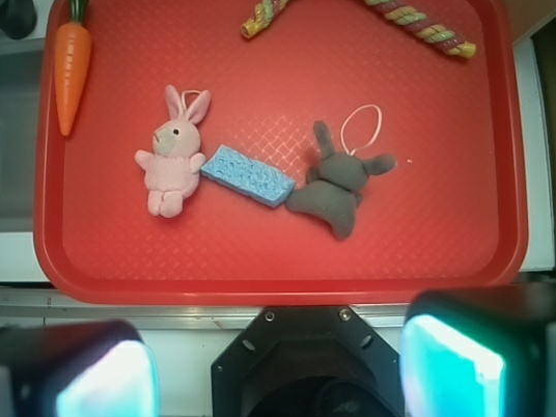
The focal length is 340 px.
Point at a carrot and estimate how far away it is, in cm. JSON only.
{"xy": [71, 64], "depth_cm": 29.6}
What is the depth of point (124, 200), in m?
0.306
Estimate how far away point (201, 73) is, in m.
0.315
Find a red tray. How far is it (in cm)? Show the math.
Pixel: (278, 267)
Edges: (38, 135), (520, 135)
Span in the image = 520 - 38 = 482 px
True span ~ 43.5 cm
Depth = focal length * true span / span in the image = 340 * 43.5 / 482 = 30.7 cm
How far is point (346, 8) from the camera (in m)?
0.320
